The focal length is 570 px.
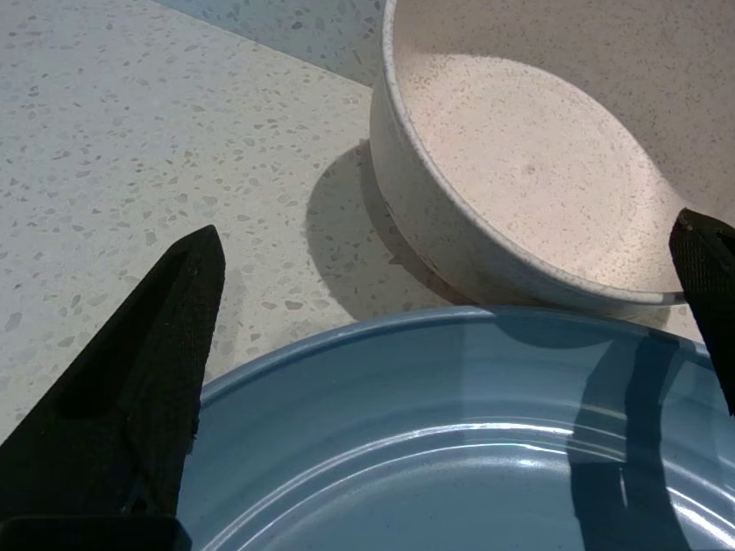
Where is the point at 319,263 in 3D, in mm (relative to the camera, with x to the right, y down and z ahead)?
(-14, -4, 168)

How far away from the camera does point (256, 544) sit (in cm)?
11.1

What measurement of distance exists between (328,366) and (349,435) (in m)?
0.017

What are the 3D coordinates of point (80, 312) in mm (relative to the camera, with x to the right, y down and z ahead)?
(-75, 10, 150)

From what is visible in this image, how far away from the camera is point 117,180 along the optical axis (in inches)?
7.21

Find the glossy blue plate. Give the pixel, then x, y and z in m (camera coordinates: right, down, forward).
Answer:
(483, 450), at (0.026, 0.039, 0.126)

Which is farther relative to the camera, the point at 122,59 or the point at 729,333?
the point at 122,59

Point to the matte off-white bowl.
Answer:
(597, 117)

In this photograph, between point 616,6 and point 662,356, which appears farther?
point 616,6

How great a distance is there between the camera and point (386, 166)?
0.135 metres

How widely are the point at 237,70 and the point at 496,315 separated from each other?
0.162m

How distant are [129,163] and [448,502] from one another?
14.5 centimetres

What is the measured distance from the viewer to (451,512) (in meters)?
0.119

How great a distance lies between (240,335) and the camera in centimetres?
15.0

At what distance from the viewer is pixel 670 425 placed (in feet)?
0.410

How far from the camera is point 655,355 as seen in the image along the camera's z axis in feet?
0.400

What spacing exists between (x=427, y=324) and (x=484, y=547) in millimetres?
48

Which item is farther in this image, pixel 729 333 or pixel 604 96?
pixel 604 96

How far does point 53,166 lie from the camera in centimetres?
18.5
